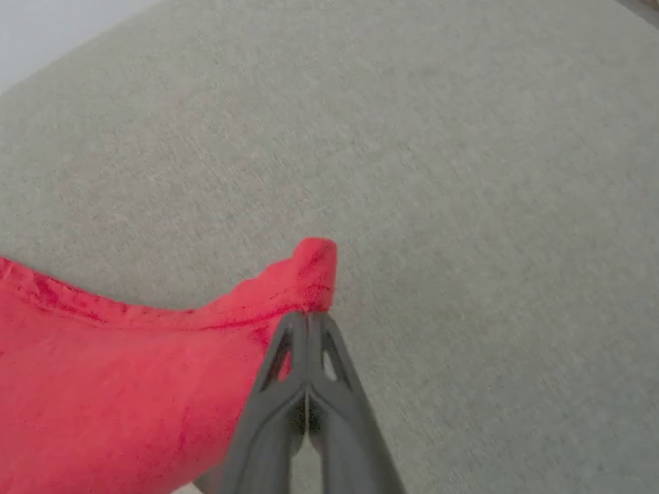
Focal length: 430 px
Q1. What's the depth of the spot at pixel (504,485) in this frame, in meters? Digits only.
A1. 0.172

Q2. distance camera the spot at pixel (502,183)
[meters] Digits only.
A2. 0.231

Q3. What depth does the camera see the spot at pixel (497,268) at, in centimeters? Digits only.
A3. 21.0

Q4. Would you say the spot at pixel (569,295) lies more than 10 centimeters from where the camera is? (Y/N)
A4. Y

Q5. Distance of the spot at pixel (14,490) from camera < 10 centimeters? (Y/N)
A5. N

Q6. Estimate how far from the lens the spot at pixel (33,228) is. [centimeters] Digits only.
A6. 27.6

